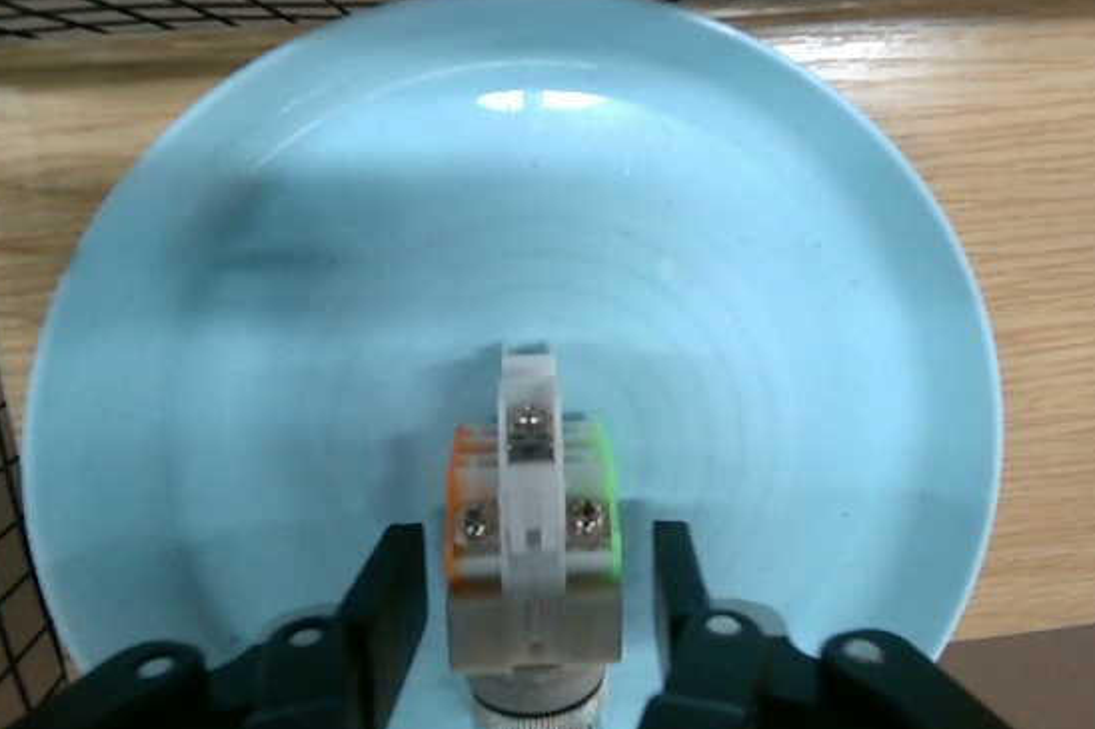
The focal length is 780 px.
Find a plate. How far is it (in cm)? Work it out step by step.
Pixel: (436, 182)
Edges: (34, 363), (996, 363)
Size in the image = 996 − 34 = 962 px
Actual size ≈ 18.0 cm
Depth = focal length × actual size ÷ size in the image = 780 × 18.0 ÷ 962 = 14.6 cm
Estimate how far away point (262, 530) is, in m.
0.16
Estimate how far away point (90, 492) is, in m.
0.14
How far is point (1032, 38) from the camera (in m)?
0.16
